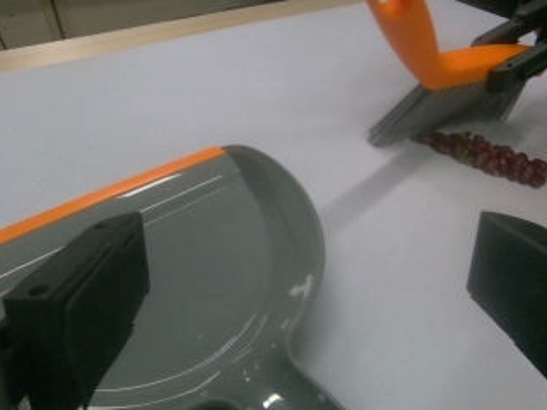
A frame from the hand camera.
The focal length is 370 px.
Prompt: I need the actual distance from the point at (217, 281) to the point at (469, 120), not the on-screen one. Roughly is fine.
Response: 0.27m

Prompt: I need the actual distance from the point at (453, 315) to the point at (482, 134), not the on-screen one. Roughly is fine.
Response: 0.19m

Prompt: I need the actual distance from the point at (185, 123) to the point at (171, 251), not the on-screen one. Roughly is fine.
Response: 0.12m

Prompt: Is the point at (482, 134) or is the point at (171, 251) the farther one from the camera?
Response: the point at (482, 134)

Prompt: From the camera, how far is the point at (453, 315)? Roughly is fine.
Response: 0.19m

